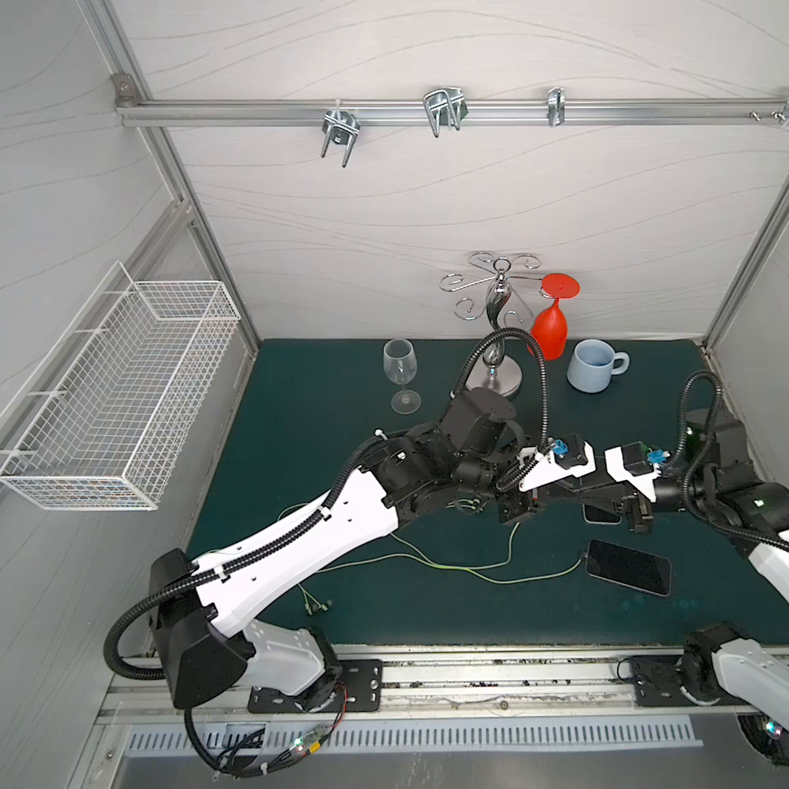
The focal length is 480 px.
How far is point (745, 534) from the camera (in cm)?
52.6
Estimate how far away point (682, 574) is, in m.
0.87
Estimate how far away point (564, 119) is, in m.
0.80
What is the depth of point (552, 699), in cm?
74.3
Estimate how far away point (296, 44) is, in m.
0.77
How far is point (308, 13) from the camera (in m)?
0.74
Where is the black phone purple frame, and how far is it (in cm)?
(609, 559), 87.5 cm
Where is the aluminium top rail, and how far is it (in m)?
(135, 112), 0.789 m
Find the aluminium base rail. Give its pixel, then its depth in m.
(422, 686), 0.764 m
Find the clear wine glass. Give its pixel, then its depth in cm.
(399, 356), 99.0 cm
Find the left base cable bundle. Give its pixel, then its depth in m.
(270, 765), 0.668 m
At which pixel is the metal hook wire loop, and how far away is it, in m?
(442, 108), 0.787 m
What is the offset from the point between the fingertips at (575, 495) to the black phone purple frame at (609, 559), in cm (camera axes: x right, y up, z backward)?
11.3, -16.9, -23.0
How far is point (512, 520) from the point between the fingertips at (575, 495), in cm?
11.0
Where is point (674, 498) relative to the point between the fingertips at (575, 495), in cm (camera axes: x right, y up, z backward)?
11.6, 0.5, 3.9
